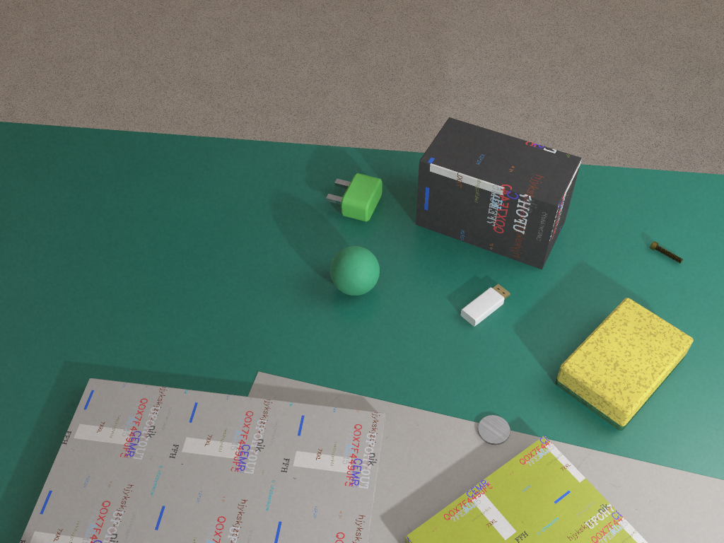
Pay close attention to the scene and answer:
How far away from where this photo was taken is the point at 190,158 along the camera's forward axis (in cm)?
79.9

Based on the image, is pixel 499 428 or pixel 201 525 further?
pixel 499 428

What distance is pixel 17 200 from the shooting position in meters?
0.764

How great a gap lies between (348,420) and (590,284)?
25.3 cm

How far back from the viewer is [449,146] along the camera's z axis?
682 mm

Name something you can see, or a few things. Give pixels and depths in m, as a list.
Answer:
- coin (493, 430): 0.593 m
- ball (354, 271): 0.651 m

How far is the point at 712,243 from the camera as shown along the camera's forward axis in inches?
28.12

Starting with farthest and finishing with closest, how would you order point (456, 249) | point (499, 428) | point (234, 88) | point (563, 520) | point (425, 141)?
point (234, 88), point (425, 141), point (456, 249), point (499, 428), point (563, 520)

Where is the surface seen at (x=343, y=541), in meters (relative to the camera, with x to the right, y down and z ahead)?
(-0.012, 0.184, 0.530)

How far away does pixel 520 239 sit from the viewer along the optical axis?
2.238 ft

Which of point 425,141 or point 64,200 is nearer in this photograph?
point 64,200

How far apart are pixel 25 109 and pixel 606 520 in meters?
1.877

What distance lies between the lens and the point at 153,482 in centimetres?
56.0

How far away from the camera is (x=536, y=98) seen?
6.532 feet

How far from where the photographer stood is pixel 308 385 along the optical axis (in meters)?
0.623

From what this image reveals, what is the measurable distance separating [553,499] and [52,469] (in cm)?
36.0

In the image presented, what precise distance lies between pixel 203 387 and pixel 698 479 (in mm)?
381

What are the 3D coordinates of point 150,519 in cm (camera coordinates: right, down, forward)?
(-14.7, 17.2, 54.2)
